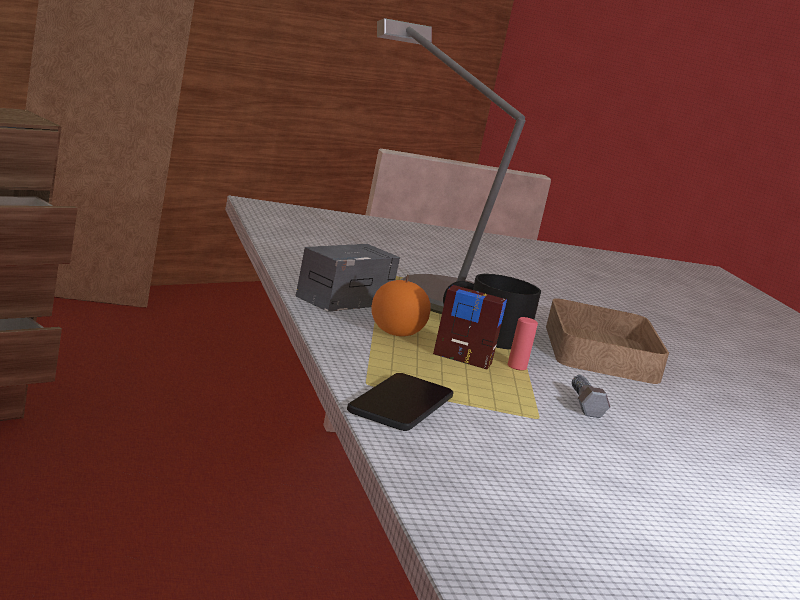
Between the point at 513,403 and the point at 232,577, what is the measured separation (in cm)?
117.1

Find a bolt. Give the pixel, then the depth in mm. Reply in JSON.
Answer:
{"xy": [590, 397], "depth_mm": 1425}

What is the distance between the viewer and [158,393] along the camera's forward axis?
10.656 ft

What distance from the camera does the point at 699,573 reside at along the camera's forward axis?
1086 millimetres

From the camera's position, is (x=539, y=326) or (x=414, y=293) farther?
(x=539, y=326)

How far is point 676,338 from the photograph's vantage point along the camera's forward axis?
186.8 cm

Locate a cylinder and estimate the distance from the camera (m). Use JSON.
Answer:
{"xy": [522, 343], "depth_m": 1.539}

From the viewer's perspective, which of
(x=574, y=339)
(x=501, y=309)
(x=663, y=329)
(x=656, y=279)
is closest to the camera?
(x=501, y=309)

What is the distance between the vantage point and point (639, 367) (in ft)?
5.275

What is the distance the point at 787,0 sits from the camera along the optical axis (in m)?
4.087

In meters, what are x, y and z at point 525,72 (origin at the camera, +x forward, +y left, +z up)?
(4.894, -0.502, 0.911)

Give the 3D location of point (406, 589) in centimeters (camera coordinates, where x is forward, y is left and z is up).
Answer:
(250.7, -1.3, -59.4)

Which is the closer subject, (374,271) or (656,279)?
(374,271)

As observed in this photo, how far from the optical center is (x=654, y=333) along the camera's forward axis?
1.709m

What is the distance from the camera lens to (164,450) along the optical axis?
9.558ft

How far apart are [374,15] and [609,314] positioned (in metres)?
2.885

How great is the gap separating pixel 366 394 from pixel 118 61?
259.6 cm

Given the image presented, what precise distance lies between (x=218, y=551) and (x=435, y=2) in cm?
273.5

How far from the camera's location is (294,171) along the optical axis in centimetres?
442.8
